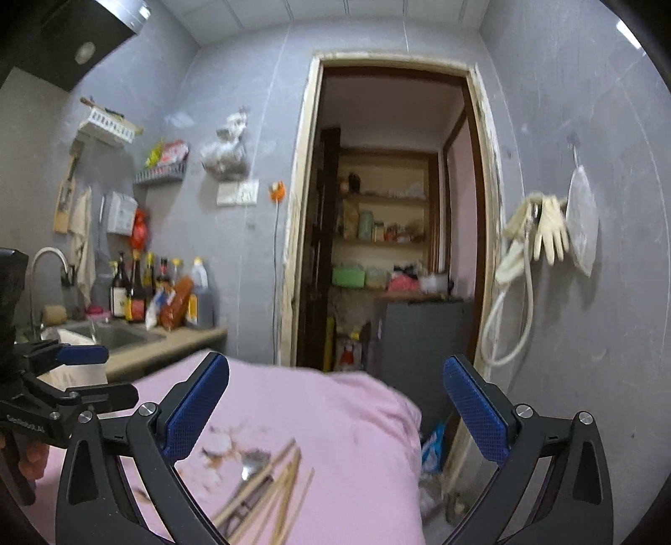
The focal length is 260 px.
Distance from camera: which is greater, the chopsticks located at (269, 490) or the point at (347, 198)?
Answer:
For the chopsticks located at (269, 490) versus the point at (347, 198), the deeper object is the point at (347, 198).
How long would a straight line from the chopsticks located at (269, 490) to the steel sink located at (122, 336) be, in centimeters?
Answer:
As the crow flies, the chopsticks located at (269, 490) to the steel sink located at (122, 336) is 79.6 centimeters.
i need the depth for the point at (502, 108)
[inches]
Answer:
The depth of the point at (502, 108) is 28.0 inches.
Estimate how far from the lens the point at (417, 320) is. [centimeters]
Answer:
The point at (417, 320) appears at a camera distance of 114.0 centimeters.
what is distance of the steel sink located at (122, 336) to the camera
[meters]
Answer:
In camera coordinates, the steel sink located at (122, 336) has a depth of 0.650 meters.
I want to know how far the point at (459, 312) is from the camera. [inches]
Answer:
The depth of the point at (459, 312) is 44.7 inches.
